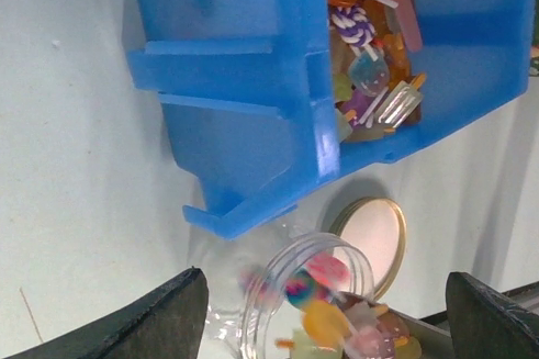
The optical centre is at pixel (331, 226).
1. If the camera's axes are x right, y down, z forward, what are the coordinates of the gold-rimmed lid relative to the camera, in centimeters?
(2.7, 0.0, 35.0)
